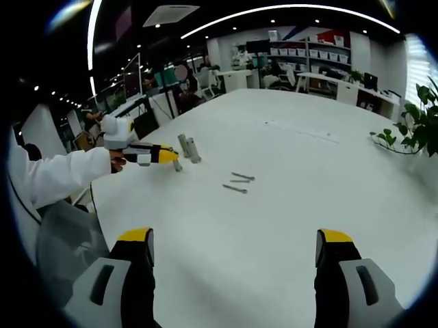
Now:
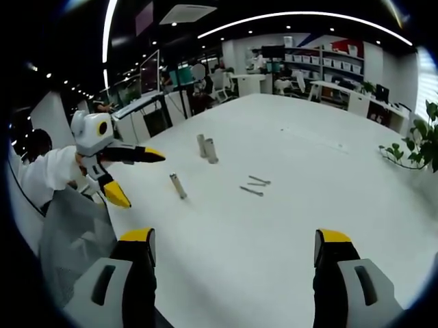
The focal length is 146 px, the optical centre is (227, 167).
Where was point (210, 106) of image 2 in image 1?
[196, 105]
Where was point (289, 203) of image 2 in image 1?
[275, 199]
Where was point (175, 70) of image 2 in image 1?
[160, 72]
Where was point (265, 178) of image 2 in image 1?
[249, 174]
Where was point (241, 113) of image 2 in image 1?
[226, 110]
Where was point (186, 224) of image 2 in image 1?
[171, 227]
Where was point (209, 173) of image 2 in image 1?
[192, 173]
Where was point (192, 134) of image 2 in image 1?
[175, 135]
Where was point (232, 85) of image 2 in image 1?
[218, 82]
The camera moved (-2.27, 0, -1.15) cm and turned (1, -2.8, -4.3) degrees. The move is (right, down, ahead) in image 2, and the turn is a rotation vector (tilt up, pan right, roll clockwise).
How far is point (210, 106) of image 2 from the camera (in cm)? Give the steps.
Match in image 1: (196, 105)
Lens distortion: too large to triangulate
Depth ~ 229.3 cm
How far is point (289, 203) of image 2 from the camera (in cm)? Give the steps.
Match in image 1: (275, 199)
Lens distortion: too large to triangulate
Depth ~ 25.4 cm
